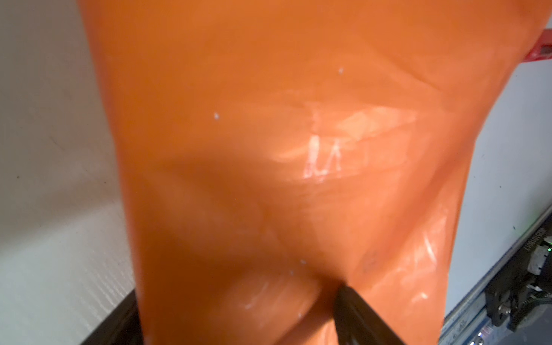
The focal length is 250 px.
The camera sees the spot at pixel (312,293) at a depth of 10.1 cm.
The camera sees the spot at pixel (1,104) at a depth of 8.6 cm.
The camera sees the spot at pixel (525,96) at a depth of 28.8 cm.
The camera sees the spot at pixel (112,201) at a depth of 11.8 cm.
